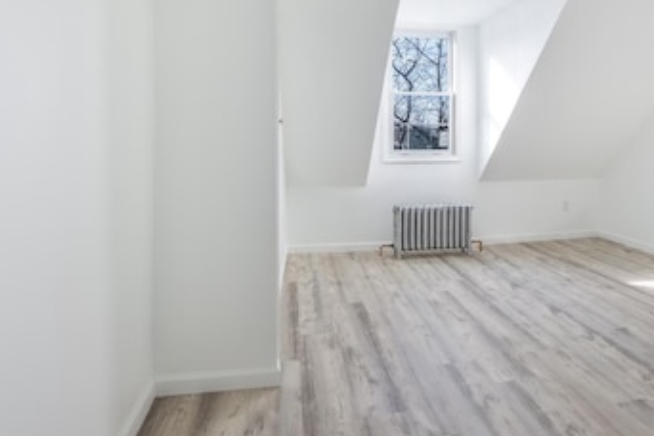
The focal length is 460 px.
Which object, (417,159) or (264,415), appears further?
(417,159)

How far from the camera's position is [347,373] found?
2.55m

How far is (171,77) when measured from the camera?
2.17m

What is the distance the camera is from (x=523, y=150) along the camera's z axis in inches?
181

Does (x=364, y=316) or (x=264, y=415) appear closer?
(x=264, y=415)

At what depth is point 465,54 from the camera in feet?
15.6

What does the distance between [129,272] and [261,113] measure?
0.86 metres

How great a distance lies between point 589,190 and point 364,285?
322 centimetres

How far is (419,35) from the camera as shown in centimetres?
480

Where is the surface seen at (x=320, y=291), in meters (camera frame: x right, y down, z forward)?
(-0.02, 0.55, 3.84)

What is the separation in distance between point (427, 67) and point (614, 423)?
388 cm

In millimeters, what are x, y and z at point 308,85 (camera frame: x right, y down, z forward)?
(-131, -1106, 3711)

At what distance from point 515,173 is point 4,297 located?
15.6 ft

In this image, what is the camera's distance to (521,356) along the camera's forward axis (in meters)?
2.60

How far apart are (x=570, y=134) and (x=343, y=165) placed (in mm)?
2380

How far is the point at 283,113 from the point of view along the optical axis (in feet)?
12.9

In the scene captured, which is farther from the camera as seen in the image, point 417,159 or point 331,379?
point 417,159

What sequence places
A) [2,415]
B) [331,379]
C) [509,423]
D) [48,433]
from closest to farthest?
[2,415] → [48,433] → [509,423] → [331,379]

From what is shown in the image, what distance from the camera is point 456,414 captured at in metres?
2.14

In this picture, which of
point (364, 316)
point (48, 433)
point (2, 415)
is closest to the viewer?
point (2, 415)

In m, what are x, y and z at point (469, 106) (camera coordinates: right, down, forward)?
(1.61, -1.26, 4.86)

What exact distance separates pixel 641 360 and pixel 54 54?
117 inches

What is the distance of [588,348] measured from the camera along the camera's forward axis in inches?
103
